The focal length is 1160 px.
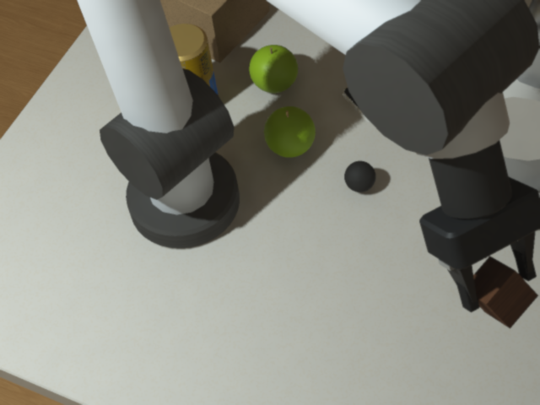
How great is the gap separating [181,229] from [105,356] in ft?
0.591

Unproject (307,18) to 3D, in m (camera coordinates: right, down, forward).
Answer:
(0.031, -0.150, 0.945)

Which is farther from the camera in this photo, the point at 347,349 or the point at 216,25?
the point at 216,25

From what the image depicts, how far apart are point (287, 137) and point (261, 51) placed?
0.489 feet

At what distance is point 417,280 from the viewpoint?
1387mm

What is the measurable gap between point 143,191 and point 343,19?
0.524m

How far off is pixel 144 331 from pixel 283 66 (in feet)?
1.329

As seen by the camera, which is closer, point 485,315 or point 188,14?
point 485,315

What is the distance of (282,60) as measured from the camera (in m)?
1.539

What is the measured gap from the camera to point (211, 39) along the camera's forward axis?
62.66 inches

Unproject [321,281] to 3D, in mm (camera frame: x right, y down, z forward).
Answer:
(61, 95, 1399)

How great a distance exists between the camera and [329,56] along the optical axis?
161.2cm

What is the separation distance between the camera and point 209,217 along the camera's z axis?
1426 millimetres

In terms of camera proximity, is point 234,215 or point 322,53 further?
point 322,53

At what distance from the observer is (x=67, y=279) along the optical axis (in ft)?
4.702

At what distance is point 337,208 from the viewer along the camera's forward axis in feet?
4.788

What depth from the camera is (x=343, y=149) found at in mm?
1514
